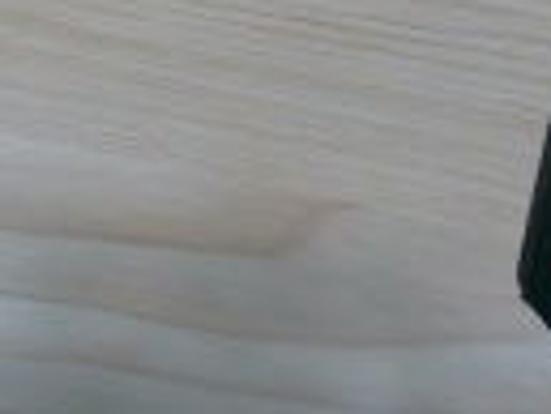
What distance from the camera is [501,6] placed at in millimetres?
199

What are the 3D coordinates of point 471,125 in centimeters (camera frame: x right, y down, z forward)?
(3.4, -1.5, 18.2)

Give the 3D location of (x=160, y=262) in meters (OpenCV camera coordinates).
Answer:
(-0.019, 0.009, 0.154)

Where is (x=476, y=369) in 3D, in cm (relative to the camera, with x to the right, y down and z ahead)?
(2.9, 2.4, 15.7)

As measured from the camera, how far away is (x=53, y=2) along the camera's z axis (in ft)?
0.581

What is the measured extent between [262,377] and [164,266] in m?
0.023

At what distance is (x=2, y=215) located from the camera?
0.152 metres

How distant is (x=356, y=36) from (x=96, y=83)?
0.053m

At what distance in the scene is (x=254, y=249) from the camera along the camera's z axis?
0.521ft

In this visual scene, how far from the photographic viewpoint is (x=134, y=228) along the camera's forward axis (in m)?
0.156

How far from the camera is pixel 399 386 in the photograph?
153mm

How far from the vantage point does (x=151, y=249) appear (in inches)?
6.09

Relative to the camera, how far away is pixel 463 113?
183 millimetres

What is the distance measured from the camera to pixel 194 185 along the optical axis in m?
0.163

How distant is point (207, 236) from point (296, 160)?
0.076ft

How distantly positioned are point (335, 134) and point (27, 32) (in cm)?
6.1
